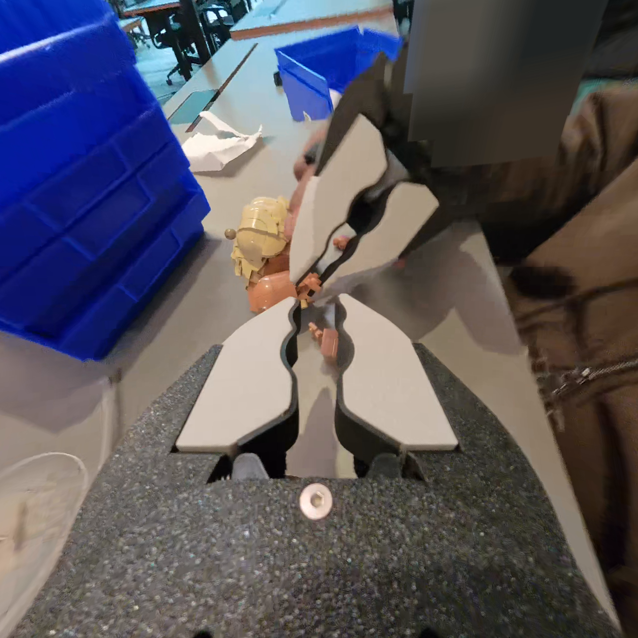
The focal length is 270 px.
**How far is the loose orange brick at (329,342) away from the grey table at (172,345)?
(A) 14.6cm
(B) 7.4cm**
A

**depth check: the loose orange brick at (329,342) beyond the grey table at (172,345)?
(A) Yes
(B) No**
B

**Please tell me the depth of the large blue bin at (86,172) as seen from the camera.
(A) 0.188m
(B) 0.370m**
A

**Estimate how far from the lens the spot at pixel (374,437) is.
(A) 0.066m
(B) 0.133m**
A

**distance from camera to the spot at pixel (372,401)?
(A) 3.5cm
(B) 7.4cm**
B

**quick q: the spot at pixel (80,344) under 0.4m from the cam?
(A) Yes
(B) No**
A

